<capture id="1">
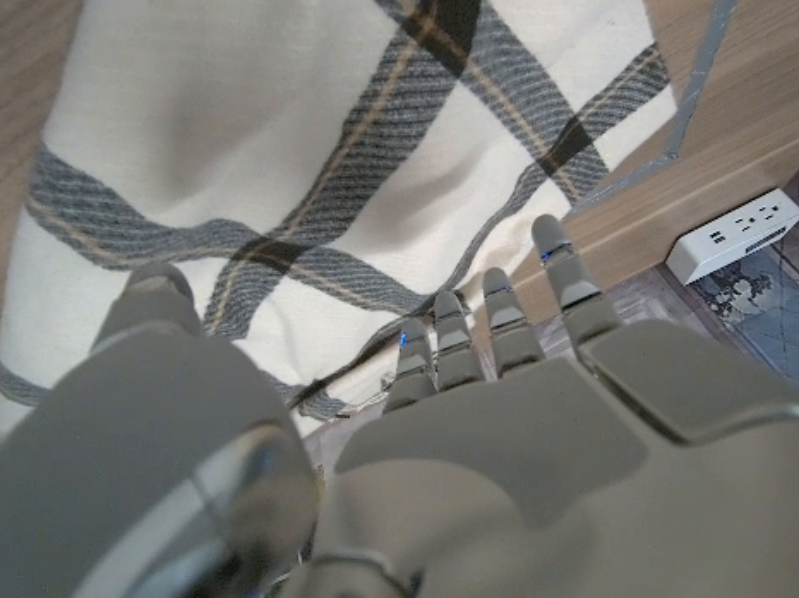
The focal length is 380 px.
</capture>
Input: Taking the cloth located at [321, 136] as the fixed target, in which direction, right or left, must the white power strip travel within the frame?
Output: Left
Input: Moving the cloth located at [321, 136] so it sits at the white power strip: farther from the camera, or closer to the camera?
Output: Farther
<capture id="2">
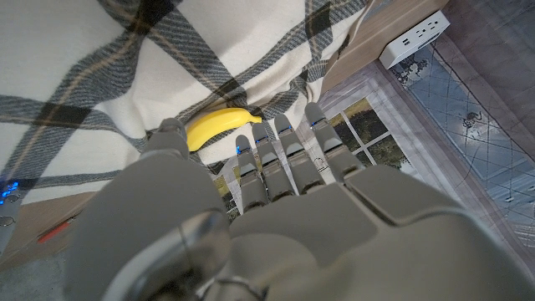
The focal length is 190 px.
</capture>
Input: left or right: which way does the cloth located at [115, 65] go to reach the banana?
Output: Right
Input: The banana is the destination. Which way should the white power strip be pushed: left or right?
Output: Left
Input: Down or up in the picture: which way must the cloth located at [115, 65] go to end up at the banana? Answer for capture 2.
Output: Down
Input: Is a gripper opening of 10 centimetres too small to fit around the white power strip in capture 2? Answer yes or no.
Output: No
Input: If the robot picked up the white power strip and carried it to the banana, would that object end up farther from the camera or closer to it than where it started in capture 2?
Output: Closer
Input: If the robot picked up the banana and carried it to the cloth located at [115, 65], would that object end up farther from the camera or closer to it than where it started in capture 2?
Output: Closer
